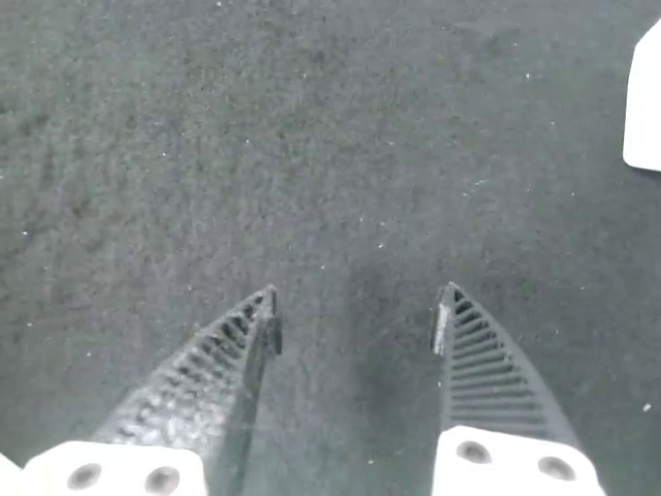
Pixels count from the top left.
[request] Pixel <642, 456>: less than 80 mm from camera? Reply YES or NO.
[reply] NO
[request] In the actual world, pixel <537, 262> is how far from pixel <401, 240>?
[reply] roughly 45 mm
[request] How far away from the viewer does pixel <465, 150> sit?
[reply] roughly 168 mm
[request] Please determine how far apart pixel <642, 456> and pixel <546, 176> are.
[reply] roughly 91 mm
